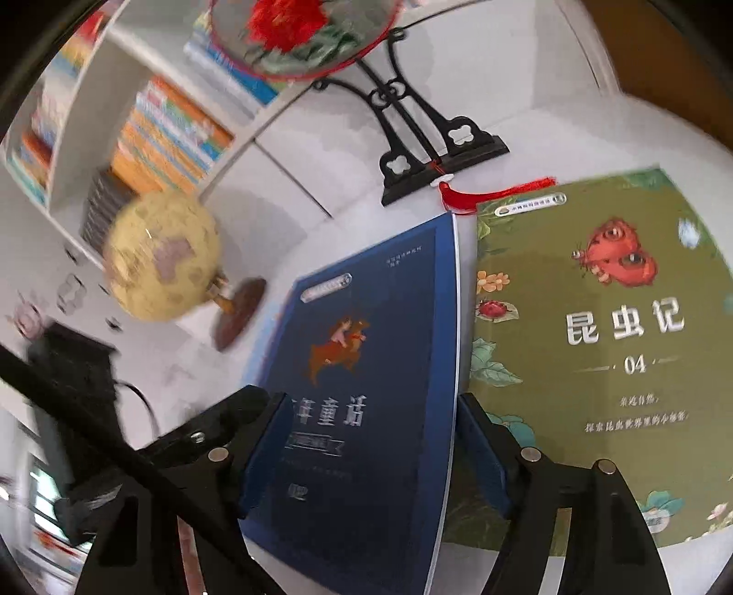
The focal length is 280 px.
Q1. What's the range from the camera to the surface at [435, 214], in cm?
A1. approx. 24.0 centimetres

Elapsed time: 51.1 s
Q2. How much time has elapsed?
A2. The elapsed time is 51.1 s.

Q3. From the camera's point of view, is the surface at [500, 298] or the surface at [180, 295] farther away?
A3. the surface at [180, 295]

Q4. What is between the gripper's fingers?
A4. A dark blue book

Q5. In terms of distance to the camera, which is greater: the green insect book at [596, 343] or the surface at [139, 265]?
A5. the surface at [139, 265]

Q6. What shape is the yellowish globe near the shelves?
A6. It is round, like a ball.

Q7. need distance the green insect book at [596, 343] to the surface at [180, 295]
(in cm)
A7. approx. 40.0 centimetres

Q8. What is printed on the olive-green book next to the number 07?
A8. The number on the olive-green book is 04, not 07, and the title 昆虫记 is printed above it.

